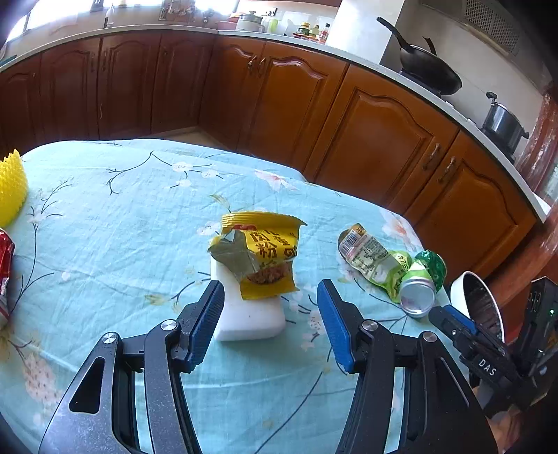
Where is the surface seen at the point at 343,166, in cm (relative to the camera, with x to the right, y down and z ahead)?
(29.7, -25.1, 79.7)

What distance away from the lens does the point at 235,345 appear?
0.15 meters

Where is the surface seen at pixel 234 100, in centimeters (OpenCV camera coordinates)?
(-19.3, -72.0, 103.9)

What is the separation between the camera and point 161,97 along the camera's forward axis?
3.305 feet

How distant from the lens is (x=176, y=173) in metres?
0.26

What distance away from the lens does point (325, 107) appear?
733 millimetres

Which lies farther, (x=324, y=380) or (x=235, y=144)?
(x=235, y=144)

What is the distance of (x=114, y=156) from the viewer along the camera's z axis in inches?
10.05

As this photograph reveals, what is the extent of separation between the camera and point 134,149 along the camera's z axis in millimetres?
280

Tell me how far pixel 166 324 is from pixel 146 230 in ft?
0.48

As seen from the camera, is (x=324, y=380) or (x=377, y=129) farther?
(x=377, y=129)

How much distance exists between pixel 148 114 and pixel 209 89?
416 millimetres

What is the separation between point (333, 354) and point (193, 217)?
194 millimetres

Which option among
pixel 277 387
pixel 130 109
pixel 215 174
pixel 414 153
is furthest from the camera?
pixel 130 109

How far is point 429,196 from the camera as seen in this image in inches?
23.28

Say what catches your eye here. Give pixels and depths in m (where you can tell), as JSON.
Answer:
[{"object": "red wrapper", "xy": [5, 272]}, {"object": "yellow ridged cup", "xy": [12, 188]}, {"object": "white block", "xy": [249, 317], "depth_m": 0.137}, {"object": "torn yellow snack packet", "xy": [261, 254], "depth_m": 0.120}]

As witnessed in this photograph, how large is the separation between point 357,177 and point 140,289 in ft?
2.65

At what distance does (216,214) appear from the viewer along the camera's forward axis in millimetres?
234
